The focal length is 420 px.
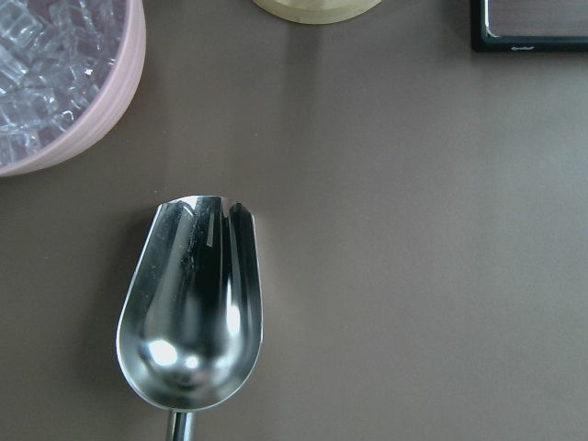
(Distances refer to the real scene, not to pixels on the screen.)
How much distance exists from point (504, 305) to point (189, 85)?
291 mm

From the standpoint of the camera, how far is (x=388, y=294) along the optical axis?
1.048 ft

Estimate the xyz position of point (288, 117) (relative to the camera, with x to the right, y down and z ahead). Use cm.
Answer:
(-0.5, -7.8, 32.6)

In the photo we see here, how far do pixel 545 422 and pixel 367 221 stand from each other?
0.198 m

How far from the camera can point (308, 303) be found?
321 millimetres

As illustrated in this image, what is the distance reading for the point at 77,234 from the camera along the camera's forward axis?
1.076 feet

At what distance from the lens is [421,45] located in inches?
12.77

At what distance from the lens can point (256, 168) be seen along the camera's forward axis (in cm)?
32.5

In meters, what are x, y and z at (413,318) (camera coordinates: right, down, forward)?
(0.089, 0.074, 0.318)

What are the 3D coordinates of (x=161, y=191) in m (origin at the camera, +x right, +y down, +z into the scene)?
(-0.103, -0.021, 0.327)

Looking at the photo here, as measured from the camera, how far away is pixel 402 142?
0.323 metres

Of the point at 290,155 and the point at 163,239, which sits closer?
the point at 163,239

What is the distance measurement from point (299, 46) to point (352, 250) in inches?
6.37

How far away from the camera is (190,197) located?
313mm

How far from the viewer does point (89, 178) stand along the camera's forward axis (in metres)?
0.329

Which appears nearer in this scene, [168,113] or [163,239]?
[163,239]

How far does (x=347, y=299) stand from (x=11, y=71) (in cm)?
29.2

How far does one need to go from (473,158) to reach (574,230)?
9.2cm

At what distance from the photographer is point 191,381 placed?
0.290 m

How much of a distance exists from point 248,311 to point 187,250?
6.2 centimetres

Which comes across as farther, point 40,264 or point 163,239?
point 40,264
